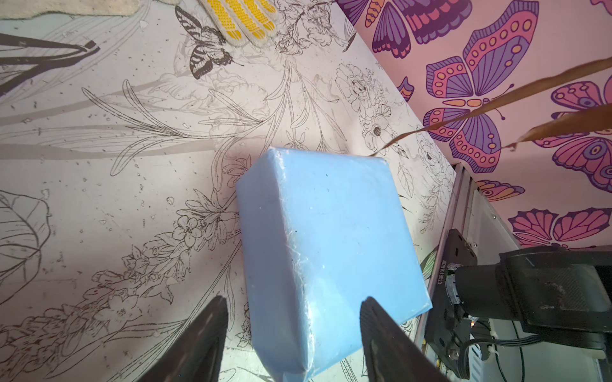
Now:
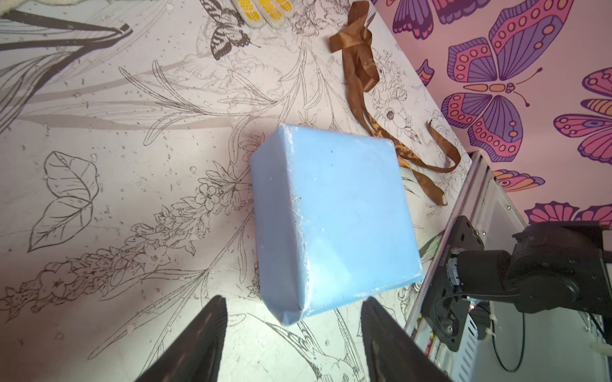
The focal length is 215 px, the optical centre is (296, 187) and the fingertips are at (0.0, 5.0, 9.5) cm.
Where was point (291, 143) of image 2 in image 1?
[283, 169]
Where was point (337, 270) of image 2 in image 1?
[341, 310]
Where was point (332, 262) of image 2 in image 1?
[335, 302]
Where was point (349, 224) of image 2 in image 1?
[351, 255]
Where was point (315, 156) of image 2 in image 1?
[310, 182]
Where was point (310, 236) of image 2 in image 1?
[309, 276]
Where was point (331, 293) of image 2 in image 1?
[337, 342]
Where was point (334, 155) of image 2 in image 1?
[330, 179]
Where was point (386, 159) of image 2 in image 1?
[382, 178]
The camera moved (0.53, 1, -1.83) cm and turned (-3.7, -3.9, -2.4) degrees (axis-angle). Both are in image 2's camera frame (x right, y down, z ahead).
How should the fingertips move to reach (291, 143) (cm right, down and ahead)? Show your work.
In image 1: (283, 169)
Lens distortion: small, but non-square pixels can throw off triangulation
Depth by eye ≈ 16.2 cm
Right of the camera ≈ -0.4 cm
Down from the camera ≈ -3.1 cm
From the fingertips = (right, down, depth) − fingertips = (-0.4, -3.1, 16.2) − (0.0, 5.0, 9.5) = (-0.4, -8.1, 6.7) cm
Between the fingers? no
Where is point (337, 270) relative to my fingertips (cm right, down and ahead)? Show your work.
In image 1: (341, 310)
Lens distortion: small
Corrected for the turn = (341, 310) rotated by (3.7, 3.9, 2.4) degrees = (350, 296)
Shift in y = 296 − 270 = 26 px
Pixels from centre = 296 − 187 = 109 px
Depth = (focal length × move down − pixels from centre × move ahead) ÷ shift = (215 × 1 − 109 × (-1.83)) ÷ 26 = (215 − (-199.47)) ÷ 26 = 414.47 ÷ 26 = 15.9 cm
Right of the camera ≈ 3.0 cm
Down from the camera ≈ 5.7 cm
From the fingertips = (right, down, depth) − fingertips = (3.0, 5.7, 15.9) − (0.0, 5.0, 9.5) = (3.0, 0.7, 6.4) cm
Between the fingers? no
